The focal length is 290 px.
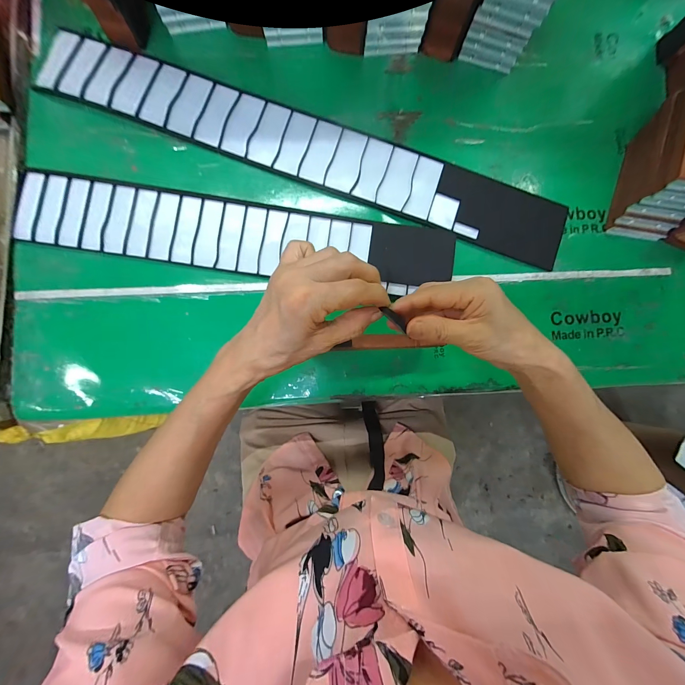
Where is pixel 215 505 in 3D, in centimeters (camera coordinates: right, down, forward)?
(-43.5, 55.7, 100.5)

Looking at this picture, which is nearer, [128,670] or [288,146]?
[128,670]

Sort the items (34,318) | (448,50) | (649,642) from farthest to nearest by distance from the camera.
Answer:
(448,50), (34,318), (649,642)

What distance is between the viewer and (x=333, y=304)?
19.1 centimetres

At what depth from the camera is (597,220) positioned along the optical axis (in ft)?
1.38

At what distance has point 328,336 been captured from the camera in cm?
21.1

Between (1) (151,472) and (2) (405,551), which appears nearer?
(2) (405,551)

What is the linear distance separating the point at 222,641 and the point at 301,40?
2.102ft

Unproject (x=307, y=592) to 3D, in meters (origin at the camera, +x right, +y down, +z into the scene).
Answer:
(-0.021, 0.150, 0.176)

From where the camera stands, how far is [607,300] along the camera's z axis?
1.369 ft

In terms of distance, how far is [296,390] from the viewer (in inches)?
15.05

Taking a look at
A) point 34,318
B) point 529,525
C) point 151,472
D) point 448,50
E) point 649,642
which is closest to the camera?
point 649,642

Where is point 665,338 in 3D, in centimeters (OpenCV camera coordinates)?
(46.3, -0.6, 42.1)

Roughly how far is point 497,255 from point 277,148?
1.108ft

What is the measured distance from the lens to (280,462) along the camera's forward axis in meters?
0.43

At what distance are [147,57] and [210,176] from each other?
7.34 inches

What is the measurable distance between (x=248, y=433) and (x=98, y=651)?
0.33 metres

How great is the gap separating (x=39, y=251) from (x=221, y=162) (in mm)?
254

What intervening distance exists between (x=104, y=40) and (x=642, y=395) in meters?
1.74

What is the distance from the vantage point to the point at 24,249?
14.64 inches

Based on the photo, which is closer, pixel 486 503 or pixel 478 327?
pixel 478 327

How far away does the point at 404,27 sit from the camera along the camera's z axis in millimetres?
394

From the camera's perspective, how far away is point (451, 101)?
425 millimetres
